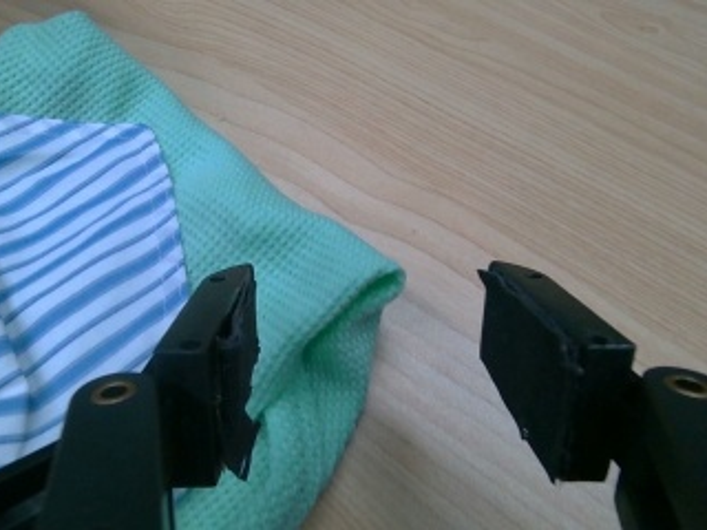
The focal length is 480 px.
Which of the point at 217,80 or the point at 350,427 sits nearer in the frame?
the point at 350,427

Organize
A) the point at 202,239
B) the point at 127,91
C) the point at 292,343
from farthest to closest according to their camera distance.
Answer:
1. the point at 127,91
2. the point at 202,239
3. the point at 292,343

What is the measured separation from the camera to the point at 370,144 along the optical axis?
0.630 feet

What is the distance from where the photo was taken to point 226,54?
21.5 cm

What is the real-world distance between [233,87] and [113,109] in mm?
53

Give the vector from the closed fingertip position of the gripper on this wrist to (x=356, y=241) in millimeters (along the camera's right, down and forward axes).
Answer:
(-3, -13, 28)

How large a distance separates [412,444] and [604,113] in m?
0.165

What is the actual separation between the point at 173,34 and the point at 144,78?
0.061 metres

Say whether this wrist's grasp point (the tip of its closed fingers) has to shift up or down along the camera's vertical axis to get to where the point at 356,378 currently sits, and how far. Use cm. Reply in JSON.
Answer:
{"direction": "down", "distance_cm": 2.6}

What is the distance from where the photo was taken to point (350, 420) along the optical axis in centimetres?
13.3

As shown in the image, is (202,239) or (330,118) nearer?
(202,239)

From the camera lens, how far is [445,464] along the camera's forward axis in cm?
13.3

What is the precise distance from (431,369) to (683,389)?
0.276ft

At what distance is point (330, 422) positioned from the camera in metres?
0.131

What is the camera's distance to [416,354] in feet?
0.487

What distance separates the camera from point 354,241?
0.141 meters

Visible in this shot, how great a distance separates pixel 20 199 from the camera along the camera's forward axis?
0.508 feet

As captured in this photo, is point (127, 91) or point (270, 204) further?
point (127, 91)

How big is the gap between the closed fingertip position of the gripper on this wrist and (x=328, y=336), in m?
0.026

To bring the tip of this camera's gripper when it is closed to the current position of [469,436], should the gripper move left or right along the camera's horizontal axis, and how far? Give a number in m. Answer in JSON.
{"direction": "right", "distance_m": 0.029}

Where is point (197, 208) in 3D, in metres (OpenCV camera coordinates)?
(-0.050, -0.018, 0.152)

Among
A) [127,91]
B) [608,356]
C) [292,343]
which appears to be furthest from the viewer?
[127,91]

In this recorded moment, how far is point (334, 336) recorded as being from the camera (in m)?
0.133

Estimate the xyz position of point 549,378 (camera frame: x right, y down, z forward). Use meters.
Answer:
(0.030, 0.018, 0.075)

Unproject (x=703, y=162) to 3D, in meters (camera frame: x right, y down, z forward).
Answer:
(0.141, -0.041, 0.199)

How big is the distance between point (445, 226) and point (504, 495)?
0.287 feet

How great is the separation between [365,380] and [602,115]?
159mm
